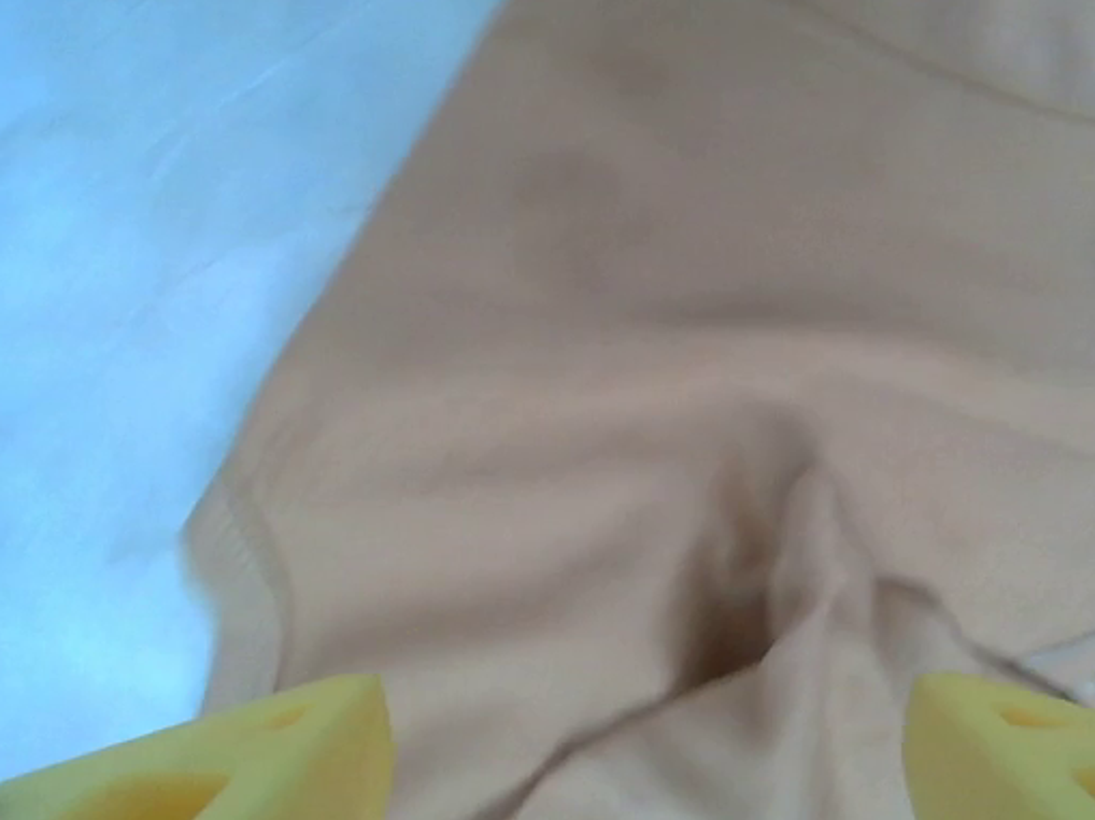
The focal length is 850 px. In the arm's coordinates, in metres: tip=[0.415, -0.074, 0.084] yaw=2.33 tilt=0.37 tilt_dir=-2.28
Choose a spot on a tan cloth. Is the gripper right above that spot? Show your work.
Tan cloth: pixel (831, 321)
Where the gripper would land: (656, 559)
Gap right in the image ≈ 0.031 m
Gap up in the image ≈ 0.044 m
Image right, in the arm's axes = (cos(yaw), sin(yaw)) = (cos(2.33), sin(2.33)) = (-0.688, 0.725)
Image up, in the arm's axes = (-sin(yaw), cos(yaw)) = (-0.725, -0.688)
Move = gap right × image right + gap up × image up = 0.031 × (-0.688, 0.725) + 0.044 × (-0.725, -0.688) = (-0.053, -0.008) m
Goal = tip + move = (0.415, -0.074) + (-0.053, -0.008) = (0.362, -0.082) m
Length of the move = √((-0.053)² + (-0.008)²) = 0.054 m
Lined up (within 0.02 m)? 0.054 ≥ 0.02, so no
